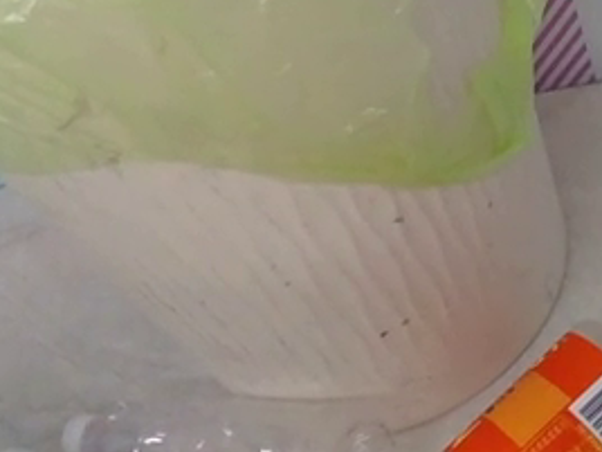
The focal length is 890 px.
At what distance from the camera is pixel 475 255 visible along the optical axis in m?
0.380

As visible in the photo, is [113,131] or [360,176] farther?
[360,176]

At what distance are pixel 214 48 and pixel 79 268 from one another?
1.463ft

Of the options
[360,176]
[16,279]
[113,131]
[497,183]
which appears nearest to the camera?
[113,131]

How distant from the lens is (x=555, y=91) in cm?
57.5

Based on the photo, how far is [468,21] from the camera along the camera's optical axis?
0.980 feet

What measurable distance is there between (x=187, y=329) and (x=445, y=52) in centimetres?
18.3

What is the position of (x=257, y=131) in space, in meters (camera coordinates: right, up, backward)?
(-0.014, 0.031, -0.290)

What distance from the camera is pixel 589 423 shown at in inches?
13.60

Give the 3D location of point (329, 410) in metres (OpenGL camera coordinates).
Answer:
(0.014, -0.091, -0.432)

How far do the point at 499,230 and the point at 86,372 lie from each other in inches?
12.70

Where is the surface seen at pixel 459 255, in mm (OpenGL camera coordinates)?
(67, -13, -373)

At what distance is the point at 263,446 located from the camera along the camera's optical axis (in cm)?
47.4

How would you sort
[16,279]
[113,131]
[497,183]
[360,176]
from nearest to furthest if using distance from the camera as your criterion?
[113,131]
[360,176]
[497,183]
[16,279]

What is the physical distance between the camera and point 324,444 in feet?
1.405

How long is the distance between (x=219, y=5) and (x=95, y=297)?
0.424m

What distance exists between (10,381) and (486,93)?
0.437m

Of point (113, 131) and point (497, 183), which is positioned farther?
point (497, 183)

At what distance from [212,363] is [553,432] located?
0.169m

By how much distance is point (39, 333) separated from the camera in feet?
2.113

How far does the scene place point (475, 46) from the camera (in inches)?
12.14

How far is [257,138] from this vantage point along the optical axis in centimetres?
29.3
